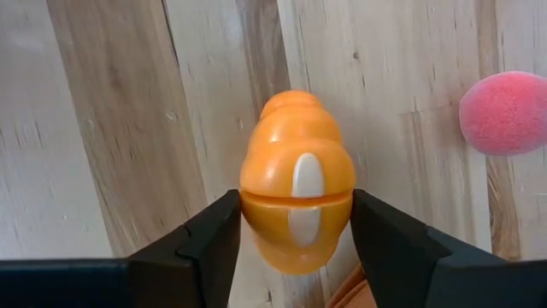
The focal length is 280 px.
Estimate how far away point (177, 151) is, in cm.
11.6
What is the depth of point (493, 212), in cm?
13.5
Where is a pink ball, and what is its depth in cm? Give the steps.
Location: (504, 113)
Endpoints: (502, 73), (502, 155)
Span in pixels = 155 - 73 = 82 px
True span ≈ 3.3 cm
Depth = focal length · true span / span in pixels = 280 · 3.3 / 82 = 11.3 cm
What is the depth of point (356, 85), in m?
0.121
